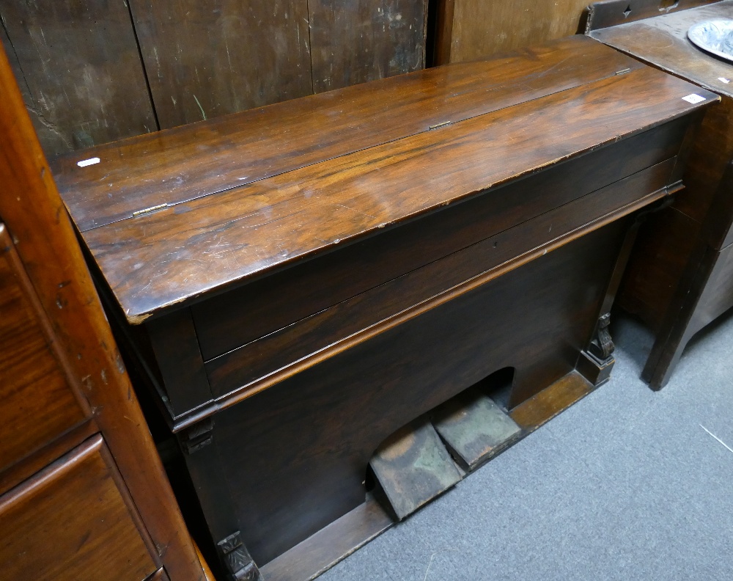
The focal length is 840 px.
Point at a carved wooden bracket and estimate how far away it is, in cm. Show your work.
Pixel: (602, 339)
Opposite edges: (600, 359), (605, 313)
Size in the image = √((605 − 600)² + (359 − 313)²) = 46 px
True size ≈ 11.1 cm
Distance = focal length × true size / size in the image = 840 × 11.1 / 46 = 202.7 cm
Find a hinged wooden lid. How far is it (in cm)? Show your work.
Pixel: (347, 165)
Opposite edges: (85, 237), (711, 93)
Size in the image = √((711 − 85)² + (237 − 93)²) = 642 px
True size ≈ 101.6 cm
Distance = focal length × true size / size in the image = 840 × 101.6 / 642 = 132.9 cm
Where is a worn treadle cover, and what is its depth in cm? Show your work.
Pixel: (413, 467)
Opposite edges: (399, 519), (426, 420)
Size in the image = √((426 − 399)² + (519 − 420)²) = 103 px
True size ≈ 22.0 cm
Distance = focal length × true size / size in the image = 840 × 22.0 / 103 = 179.4 cm
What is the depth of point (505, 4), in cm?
171.1
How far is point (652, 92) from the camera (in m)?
1.563
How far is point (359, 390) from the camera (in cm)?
153.7
